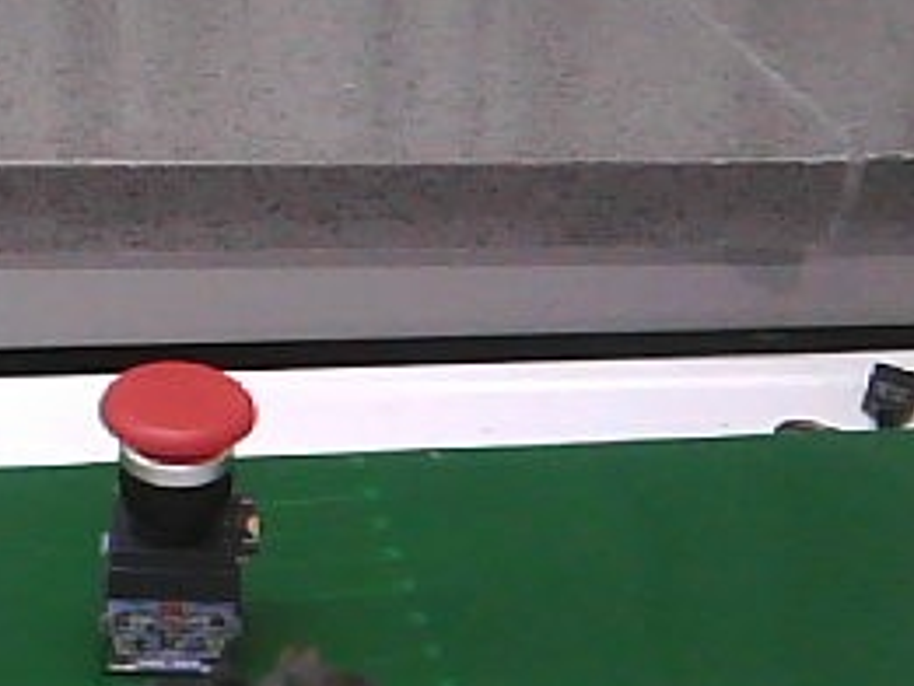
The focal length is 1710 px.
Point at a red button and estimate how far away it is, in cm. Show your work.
Position in the image: (176, 411)
Edges: (103, 413), (253, 413)
Span in the image = 253 - 103 = 150 px
Physical span ~ 3.7 cm
Distance from the camera = focal length * physical span / span in the image = 1710 * 3.7 / 150 = 42.2 cm
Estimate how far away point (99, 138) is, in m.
0.674
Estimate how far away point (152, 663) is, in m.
0.439
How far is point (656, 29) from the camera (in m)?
0.835
